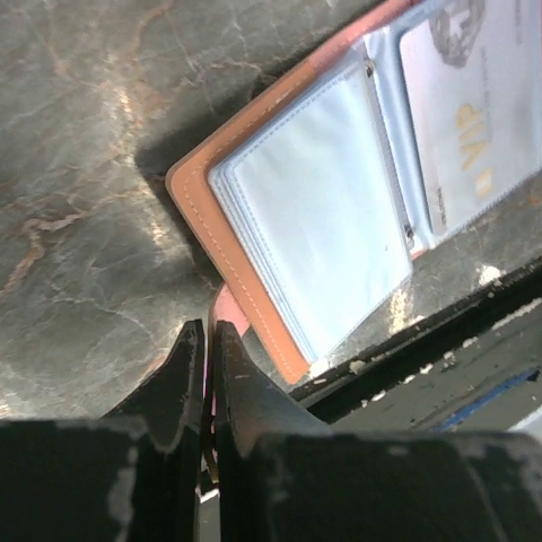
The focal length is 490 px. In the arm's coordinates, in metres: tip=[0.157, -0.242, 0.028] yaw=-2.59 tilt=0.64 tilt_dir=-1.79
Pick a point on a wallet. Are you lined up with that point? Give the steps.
Wallet: at (374, 151)
Where the gripper would land, going straight down: (182, 302)
Error right in the image ≈ 0.062 m
Error up in the image ≈ 0.048 m
Image right, in the arm's axes = (cos(yaw), sin(yaw)) = (cos(-2.59), sin(-2.59)) = (-0.852, -0.524)
Image up, in the arm's axes = (-sin(yaw), cos(yaw)) = (0.524, -0.852)
Move = error right × image right + error up × image up = 0.062 × (-0.852, -0.524) + 0.048 × (0.524, -0.852) = (-0.028, -0.073) m
Goal = tip + move = (0.157, -0.242) + (-0.028, -0.073) = (0.129, -0.315) m
Length of the move = √((-0.028)² + (-0.073)²) = 0.078 m
Lined up (within 0.02 m)? 0.078 ≥ 0.02, so no
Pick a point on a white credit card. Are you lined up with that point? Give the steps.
White credit card: at (471, 53)
Where the gripper would land, going straight down: (182, 302)
Error right in the image ≈ 0.103 m
Error up in the image ≈ 0.078 m
Image right, in the arm's axes = (cos(yaw), sin(yaw)) = (cos(-2.59), sin(-2.59)) = (-0.852, -0.524)
Image up, in the arm's axes = (-sin(yaw), cos(yaw)) = (0.524, -0.852)
Move = error right × image right + error up × image up = 0.103 × (-0.852, -0.524) + 0.078 × (0.524, -0.852) = (-0.047, -0.120) m
Goal = tip + move = (0.157, -0.242) + (-0.047, -0.120) = (0.110, -0.362) m
Length of the move = √((-0.047)² + (-0.120)²) = 0.129 m
Lined up (within 0.02 m)? 0.129 ≥ 0.02, so no
